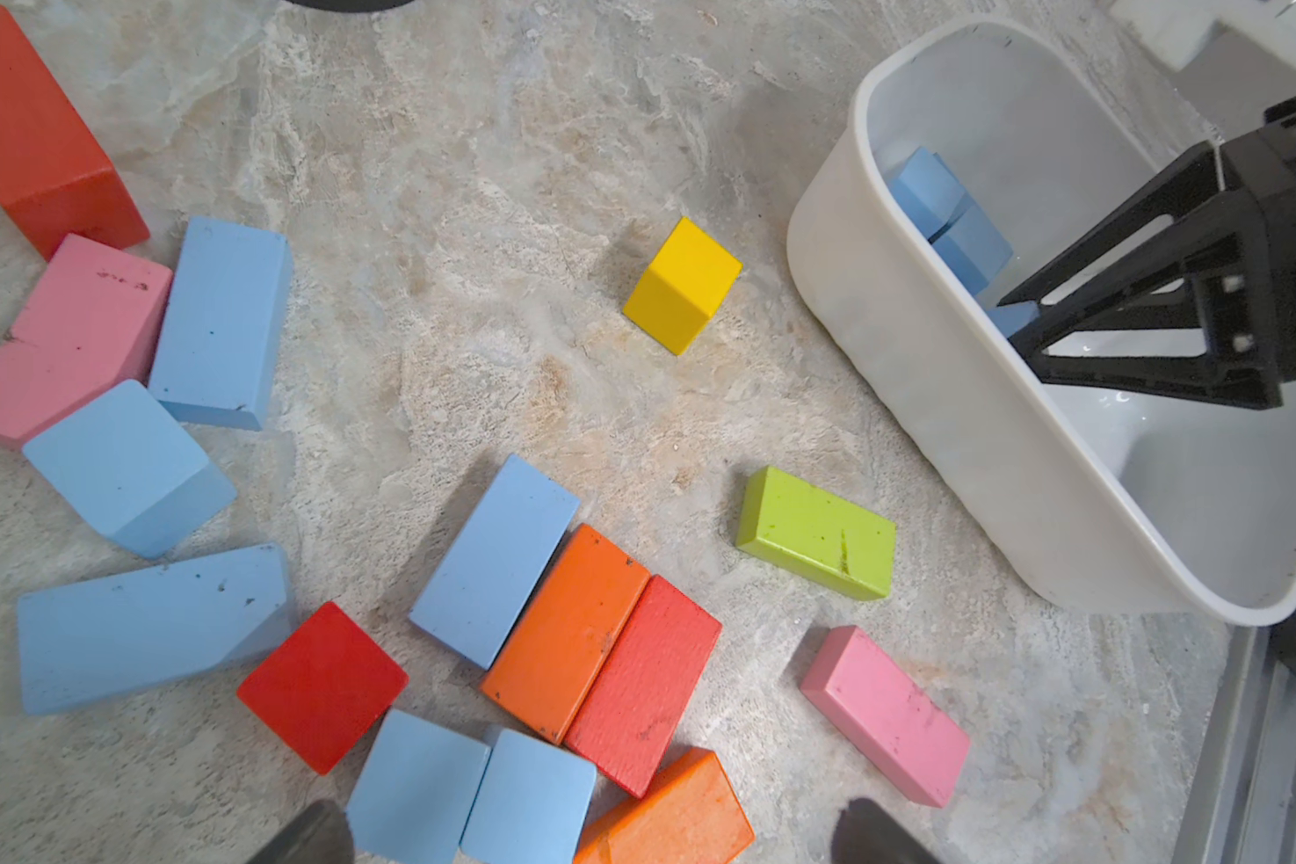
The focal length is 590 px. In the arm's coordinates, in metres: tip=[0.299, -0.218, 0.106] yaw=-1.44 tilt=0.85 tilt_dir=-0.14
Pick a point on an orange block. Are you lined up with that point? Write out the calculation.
Orange block: at (541, 676)
Spot straight below the gripper: (525, 776)
Gap right in the picture ~ 0.006 m
Gap up in the picture ~ 0.023 m
Picture right, in the arm's axes = (cos(yaw), sin(yaw)) = (cos(-1.44), sin(-1.44)) = (0.130, -0.991)
Picture up, in the arm's axes = (-sin(yaw), cos(yaw)) = (0.991, 0.130)
Move = gap right * picture right + gap up * picture up = 0.006 * (0.130, -0.991) + 0.023 * (0.991, 0.130) = (0.024, -0.003) m
Goal = tip + move = (0.299, -0.218) + (0.024, -0.003) = (0.323, -0.221) m
Distance to move = sqrt(0.024**2 + (-0.003)**2) = 0.024 m
Lined up (within 0.02 m)? 0.024 >= 0.02, so no
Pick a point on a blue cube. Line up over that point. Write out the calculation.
Blue cube: at (219, 343)
Spot straight below the gripper: (525, 776)
Gap right in the picture ~ -0.092 m
Gap up in the picture ~ 0.111 m
Picture right, in the arm's axes = (cos(yaw), sin(yaw)) = (cos(-1.44), sin(-1.44)) = (0.130, -0.991)
Picture up, in the arm's axes = (-sin(yaw), cos(yaw)) = (0.991, 0.130)
Move = gap right * picture right + gap up * picture up = -0.092 * (0.130, -0.991) + 0.111 * (0.991, 0.130) = (0.098, 0.106) m
Goal = tip + move = (0.299, -0.218) + (0.098, 0.106) = (0.397, -0.112) m
Distance to move = sqrt(0.098**2 + 0.106**2) = 0.144 m
Lined up already (within 0.02 m)? 0.144 >= 0.02, so no
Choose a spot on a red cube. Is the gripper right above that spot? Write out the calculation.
Red cube: at (330, 680)
Spot straight below the gripper: (525, 776)
Gap right in the picture ~ -0.050 m
Gap up in the picture ~ 0.022 m
Picture right, in the arm's axes = (cos(yaw), sin(yaw)) = (cos(-1.44), sin(-1.44)) = (0.130, -0.991)
Picture up, in the arm's axes = (-sin(yaw), cos(yaw)) = (0.991, 0.130)
Move = gap right * picture right + gap up * picture up = -0.050 * (0.130, -0.991) + 0.022 * (0.991, 0.130) = (0.015, 0.052) m
Goal = tip + move = (0.299, -0.218) + (0.015, 0.052) = (0.314, -0.166) m
Distance to move = sqrt(0.015**2 + 0.052**2) = 0.054 m
Lined up (within 0.02 m)? 0.054 >= 0.02, so no
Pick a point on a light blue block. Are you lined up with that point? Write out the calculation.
Light blue block: at (113, 636)
Spot straight below the gripper: (525, 776)
Gap right in the picture ~ -0.102 m
Gap up in the picture ~ 0.032 m
Picture right, in the arm's axes = (cos(yaw), sin(yaw)) = (cos(-1.44), sin(-1.44)) = (0.130, -0.991)
Picture up, in the arm's axes = (-sin(yaw), cos(yaw)) = (0.991, 0.130)
Move = gap right * picture right + gap up * picture up = -0.102 * (0.130, -0.991) + 0.032 * (0.991, 0.130) = (0.018, 0.105) m
Goal = tip + move = (0.299, -0.218) + (0.018, 0.105) = (0.317, -0.113) m
Distance to move = sqrt(0.018**2 + 0.105**2) = 0.107 m
Lined up (within 0.02 m)? 0.107 >= 0.02, so no
